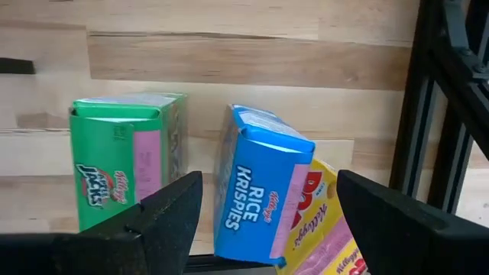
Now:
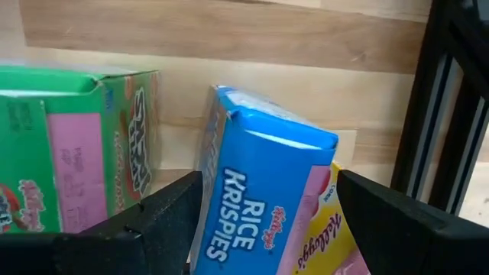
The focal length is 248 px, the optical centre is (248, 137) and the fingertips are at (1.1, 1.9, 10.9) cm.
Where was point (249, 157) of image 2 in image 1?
[253, 158]
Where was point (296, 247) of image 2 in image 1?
[287, 222]
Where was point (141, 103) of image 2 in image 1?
[178, 121]
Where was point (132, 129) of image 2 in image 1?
[172, 140]
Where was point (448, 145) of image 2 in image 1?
[440, 153]
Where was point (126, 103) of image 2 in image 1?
[171, 122]
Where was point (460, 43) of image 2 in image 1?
[439, 70]
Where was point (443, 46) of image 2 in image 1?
[426, 69]
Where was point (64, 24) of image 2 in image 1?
[118, 61]
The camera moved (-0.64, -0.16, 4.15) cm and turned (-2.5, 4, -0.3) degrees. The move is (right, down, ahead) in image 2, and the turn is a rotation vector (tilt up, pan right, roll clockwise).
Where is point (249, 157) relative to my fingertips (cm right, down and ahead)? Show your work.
Match in image 1: (253, 158)
Lens distortion: small
Without the rotation = (253, 158) rotated by (2.5, -4, 0.3) degrees = (236, 147)
Shift in x = 236 − 249 = -13 px
Pixels from centre = 236 − 248 = -12 px
Depth = (focal length × move right − pixels from centre × move ahead) / shift = (248 × (-0.64) − (-12) × 4.15) / (-13) = (-158.72 − (-49.8)) / (-13) = -108.92 / (-13) = 8.4 cm
Right of the camera = (x − centre x) × depth / focal length = (249 − 248) × 8.4 / 248 = 0.0 cm
Down from the camera = (y − centre y) × depth / focal length = (157 − 137) × 8.4 / 248 = 0.7 cm
From the fingertips = (right, down, depth) − fingertips = (0.0, 0.7, 8.4) − (1.1, 1.9, 10.9) = (-1.1, -1.2, -2.5) cm
Between the fingers? no
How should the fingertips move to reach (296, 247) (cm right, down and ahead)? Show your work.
Match in image 1: (287, 222)
Lens distortion: small
Without the rotation = (287, 222) rotated by (2.5, -4, 0.3) degrees = (269, 210)
Shift in y = 210 − 247 = -37 px
Pixels from centre = 210 − 137 = 73 px
Depth = (focal length × move down − pixels from centre × move ahead) / shift = (248 × (-0.16) − 73 × 4.15) / (-37) = (-39.68 − 302.95) / (-37) = -342.63 / (-37) = 9.3 cm
Right of the camera = (x − centre x) × depth / focal length = (296 − 248) × 9.3 / 248 = 1.8 cm
Down from the camera = (y − centre y) × depth / focal length = (247 − 137) × 9.3 / 248 = 4.1 cm
From the fingertips = (right, down, depth) − fingertips = (1.8, 4.1, 9.3) − (1.1, 1.9, 10.9) = (0.7, 2.2, -1.6) cm
Between the fingers? maybe
